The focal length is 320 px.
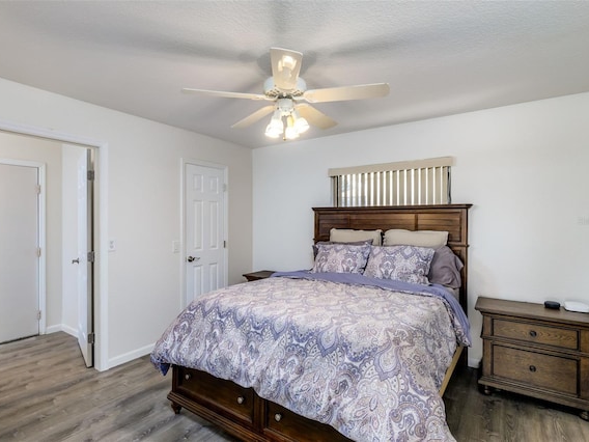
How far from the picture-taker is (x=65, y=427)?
2114 mm

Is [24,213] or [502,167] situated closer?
[502,167]

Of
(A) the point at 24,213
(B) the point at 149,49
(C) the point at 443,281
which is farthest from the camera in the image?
(A) the point at 24,213

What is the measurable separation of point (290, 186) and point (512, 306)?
276cm

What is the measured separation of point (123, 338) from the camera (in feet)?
10.3

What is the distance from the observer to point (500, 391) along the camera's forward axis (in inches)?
106

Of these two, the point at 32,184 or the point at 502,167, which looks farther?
the point at 32,184

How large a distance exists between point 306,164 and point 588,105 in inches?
108

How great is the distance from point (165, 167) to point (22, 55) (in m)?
1.61

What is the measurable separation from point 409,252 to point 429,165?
3.46 feet

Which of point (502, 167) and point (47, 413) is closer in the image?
point (47, 413)

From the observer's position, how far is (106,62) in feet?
6.97

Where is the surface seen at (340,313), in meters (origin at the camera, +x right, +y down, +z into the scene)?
(0.27, 0.55, 1.90)

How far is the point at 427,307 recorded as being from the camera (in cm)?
213

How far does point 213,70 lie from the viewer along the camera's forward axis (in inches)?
86.9

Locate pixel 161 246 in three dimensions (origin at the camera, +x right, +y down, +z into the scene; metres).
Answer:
(-1.48, 0.28, 3.48)

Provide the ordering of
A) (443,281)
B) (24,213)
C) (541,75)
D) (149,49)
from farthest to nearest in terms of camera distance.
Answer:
(24,213) → (443,281) → (541,75) → (149,49)

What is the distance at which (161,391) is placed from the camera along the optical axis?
2.61 meters

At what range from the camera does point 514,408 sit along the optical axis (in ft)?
8.12

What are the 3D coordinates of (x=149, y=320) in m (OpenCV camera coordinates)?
(-1.56, 1.07, 3.38)

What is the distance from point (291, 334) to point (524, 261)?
94.3 inches

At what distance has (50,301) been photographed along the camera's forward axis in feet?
13.0

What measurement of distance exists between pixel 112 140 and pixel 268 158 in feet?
6.82
